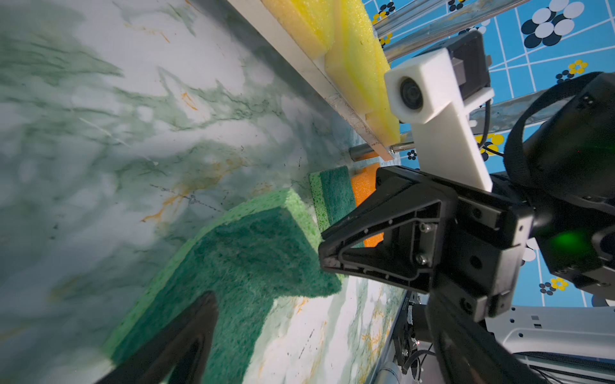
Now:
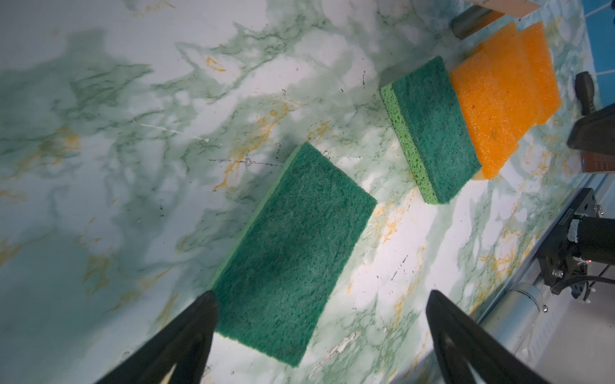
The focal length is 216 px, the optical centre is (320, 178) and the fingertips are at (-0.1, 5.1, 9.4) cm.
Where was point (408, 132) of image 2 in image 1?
[325, 212]
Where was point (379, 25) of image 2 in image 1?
[312, 131]
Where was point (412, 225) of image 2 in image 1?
[319, 298]
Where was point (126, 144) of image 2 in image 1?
[44, 131]
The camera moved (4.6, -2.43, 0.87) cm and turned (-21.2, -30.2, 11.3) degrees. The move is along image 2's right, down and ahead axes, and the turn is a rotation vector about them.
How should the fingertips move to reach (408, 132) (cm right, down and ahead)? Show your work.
Same point in image 1: (325, 212)
Lens distortion: small
Without the rotation = (325, 212) rotated by (21.2, 30.2, -11.3) degrees = (454, 113)
Parallax in x = 454 − 408 = 46 px
Pixels from centre = 454 − 320 = 134 px
Depth = (focal length × move right − pixels from centre × move ahead) ÷ parallax = (216 × 4.6 − 134 × 0.87) ÷ 46 = (993.6 − 116.58) ÷ 46 = 877.02 ÷ 46 = 19.1 cm
Right of the camera ≈ 7.7 cm
Down from the camera ≈ -3.7 cm
Offset = (right, down, depth) − fingertips = (7.7, -3.7, 19.1) − (-0.1, 5.1, 9.4) = (7.8, -8.8, 9.7) cm
Would the fingertips close on that exact spot? no
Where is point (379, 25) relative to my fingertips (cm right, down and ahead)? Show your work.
Same point in image 1: (312, 131)
Lens distortion: small
Without the rotation = (312, 131) rotated by (21.2, 30.2, -11.3) degrees = (423, 10)
Parallax in x = 423 − 379 = 44 px
Pixels from centre = 423 − 320 = 103 px
Depth = (focal length × move right − pixels from centre × move ahead) ÷ parallax = (216 × 4.6 − 103 × 0.87) ÷ 44 = (993.6 − 89.61) ÷ 44 = 903.99 ÷ 44 = 20.5 cm
Right of the camera ≈ 5.5 cm
Down from the camera ≈ -13.6 cm
Offset = (right, down, depth) − fingertips = (5.5, -13.6, 20.5) − (-0.1, 5.1, 9.4) = (5.6, -18.7, 11.1) cm
Would the fingertips close on that exact spot? no
